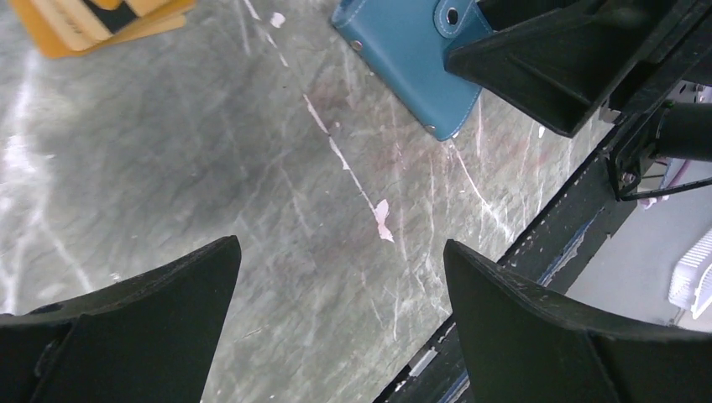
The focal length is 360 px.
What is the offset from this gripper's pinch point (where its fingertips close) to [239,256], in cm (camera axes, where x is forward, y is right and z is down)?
(0.3, -4.2, 0.5)

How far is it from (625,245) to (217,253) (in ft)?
1.752

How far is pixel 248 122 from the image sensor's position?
0.180m

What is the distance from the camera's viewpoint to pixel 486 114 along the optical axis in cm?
27.2

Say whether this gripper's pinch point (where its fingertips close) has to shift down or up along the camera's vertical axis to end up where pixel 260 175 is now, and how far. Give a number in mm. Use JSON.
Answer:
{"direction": "up", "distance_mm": 32}

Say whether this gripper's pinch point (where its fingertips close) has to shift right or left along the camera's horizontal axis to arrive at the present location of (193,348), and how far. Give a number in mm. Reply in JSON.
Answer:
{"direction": "left", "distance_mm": 42}

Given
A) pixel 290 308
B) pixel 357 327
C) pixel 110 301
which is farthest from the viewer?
pixel 357 327

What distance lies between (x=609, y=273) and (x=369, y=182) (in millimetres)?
414

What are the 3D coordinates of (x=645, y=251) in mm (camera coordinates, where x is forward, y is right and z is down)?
(518, 419, 69)

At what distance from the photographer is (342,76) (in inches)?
7.94

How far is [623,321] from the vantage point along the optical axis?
7.1cm

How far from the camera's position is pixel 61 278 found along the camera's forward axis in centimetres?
15.4

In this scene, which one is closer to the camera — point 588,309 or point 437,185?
point 588,309

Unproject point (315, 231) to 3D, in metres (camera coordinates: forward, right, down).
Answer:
(0.216, -0.024, 0.016)

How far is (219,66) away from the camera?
16.7 centimetres

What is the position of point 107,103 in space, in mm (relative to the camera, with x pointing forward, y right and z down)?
(148, -102, -41)

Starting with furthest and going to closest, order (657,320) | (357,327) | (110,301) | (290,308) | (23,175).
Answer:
(657,320) > (357,327) > (290,308) > (23,175) > (110,301)

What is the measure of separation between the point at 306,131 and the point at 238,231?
0.065 meters

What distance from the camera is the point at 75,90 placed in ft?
0.464

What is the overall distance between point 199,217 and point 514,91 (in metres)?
0.182

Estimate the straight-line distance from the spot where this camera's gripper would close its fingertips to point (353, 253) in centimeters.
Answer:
8.7

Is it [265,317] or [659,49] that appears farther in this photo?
[265,317]

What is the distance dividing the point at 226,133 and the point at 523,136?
0.241 m

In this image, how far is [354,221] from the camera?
230mm

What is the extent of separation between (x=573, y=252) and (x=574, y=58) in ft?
0.914

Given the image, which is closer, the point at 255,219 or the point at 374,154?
the point at 255,219

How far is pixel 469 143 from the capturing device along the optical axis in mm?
270
